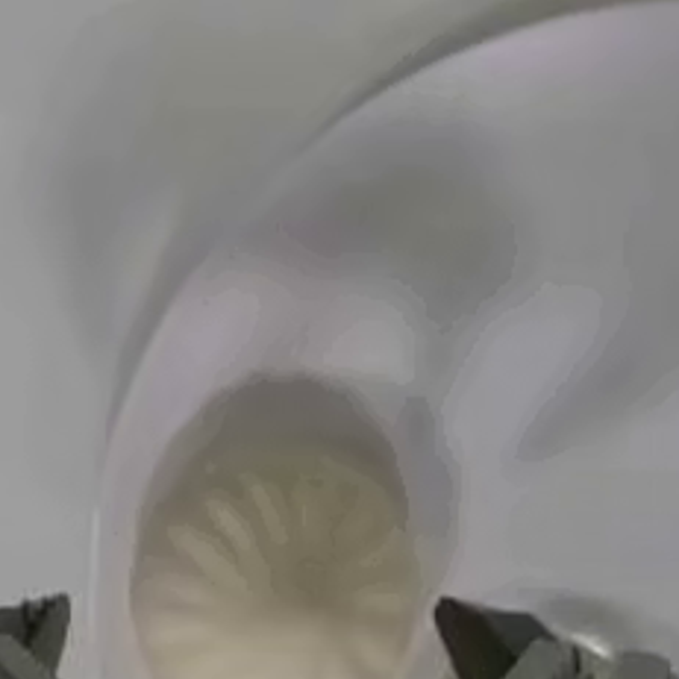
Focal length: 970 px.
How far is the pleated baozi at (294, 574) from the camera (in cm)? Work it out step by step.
Real size ~ 7.2 cm
Opposite edges: (133, 574), (415, 574)
Size in the image = 415 - 133 = 282 px
Distance from the camera = focal length * real size / size in the image = 970 * 7.2 / 282 = 24.8 cm
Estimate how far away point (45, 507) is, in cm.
30.0
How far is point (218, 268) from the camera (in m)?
0.26
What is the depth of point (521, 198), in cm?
25.7
